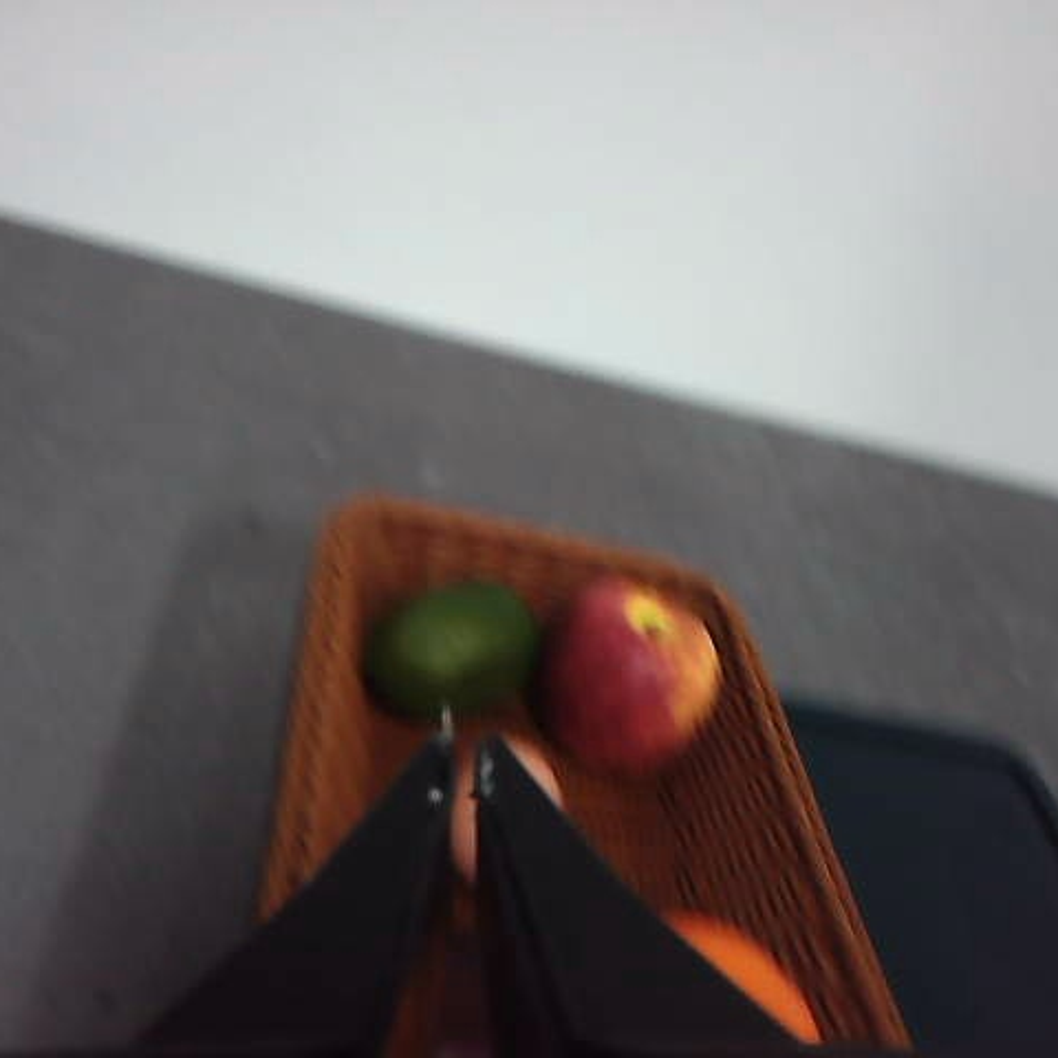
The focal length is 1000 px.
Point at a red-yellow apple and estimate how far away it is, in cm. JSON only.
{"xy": [633, 662], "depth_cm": 39.1}
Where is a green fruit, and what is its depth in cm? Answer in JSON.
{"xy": [457, 649], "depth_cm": 39.2}
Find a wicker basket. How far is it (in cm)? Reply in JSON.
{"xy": [721, 838], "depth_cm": 39.3}
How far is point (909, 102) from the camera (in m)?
0.67
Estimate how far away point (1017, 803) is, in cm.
50.9
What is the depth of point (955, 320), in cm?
76.7
